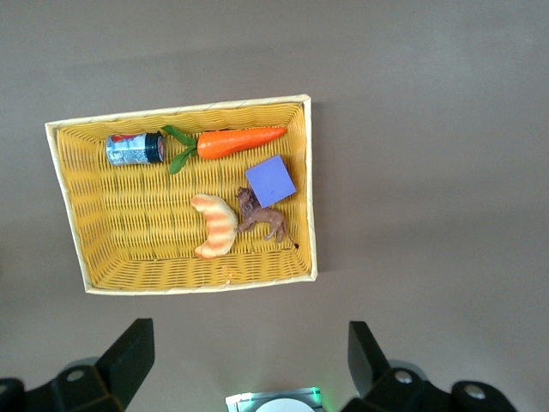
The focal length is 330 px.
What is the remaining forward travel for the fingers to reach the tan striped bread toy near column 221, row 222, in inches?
around 15 in
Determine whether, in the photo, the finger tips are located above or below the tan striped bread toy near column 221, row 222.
below
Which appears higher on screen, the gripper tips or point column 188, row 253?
point column 188, row 253
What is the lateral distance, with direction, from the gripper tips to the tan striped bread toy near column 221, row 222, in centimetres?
8 cm left
